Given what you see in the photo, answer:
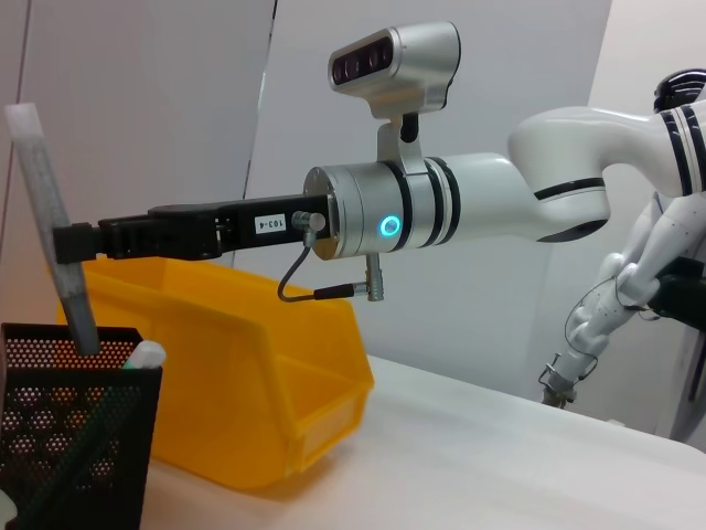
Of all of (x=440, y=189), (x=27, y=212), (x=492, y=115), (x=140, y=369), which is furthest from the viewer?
(x=492, y=115)

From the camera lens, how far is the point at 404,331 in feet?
2.876

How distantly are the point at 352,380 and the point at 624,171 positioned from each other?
218.0 centimetres

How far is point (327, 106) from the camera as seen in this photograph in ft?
2.825

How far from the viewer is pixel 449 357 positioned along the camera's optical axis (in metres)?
0.869

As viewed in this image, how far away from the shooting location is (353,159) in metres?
0.865

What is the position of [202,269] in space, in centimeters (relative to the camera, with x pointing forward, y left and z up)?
(59.1, 12.6, -0.2)

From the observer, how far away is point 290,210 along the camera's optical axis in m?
0.394

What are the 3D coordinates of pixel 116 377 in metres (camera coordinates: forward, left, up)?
(0.333, 0.113, -0.054)

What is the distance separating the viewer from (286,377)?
553mm

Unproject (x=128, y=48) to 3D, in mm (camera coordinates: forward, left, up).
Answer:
(600, 192, 195)

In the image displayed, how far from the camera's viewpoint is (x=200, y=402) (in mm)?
450

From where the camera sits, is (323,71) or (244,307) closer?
(244,307)

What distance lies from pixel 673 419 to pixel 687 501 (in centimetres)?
153.9

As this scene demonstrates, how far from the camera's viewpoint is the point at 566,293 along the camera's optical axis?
2.526 meters

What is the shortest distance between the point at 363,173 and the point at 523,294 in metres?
0.481

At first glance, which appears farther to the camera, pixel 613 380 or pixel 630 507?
pixel 613 380

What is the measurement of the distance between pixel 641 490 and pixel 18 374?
0.518m

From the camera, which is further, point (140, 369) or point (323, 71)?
point (323, 71)

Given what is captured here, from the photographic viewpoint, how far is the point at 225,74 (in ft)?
2.541

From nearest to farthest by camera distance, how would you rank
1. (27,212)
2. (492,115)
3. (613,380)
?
(27,212) → (492,115) → (613,380)

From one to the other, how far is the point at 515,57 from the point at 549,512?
0.530m

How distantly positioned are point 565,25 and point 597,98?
1.769 metres
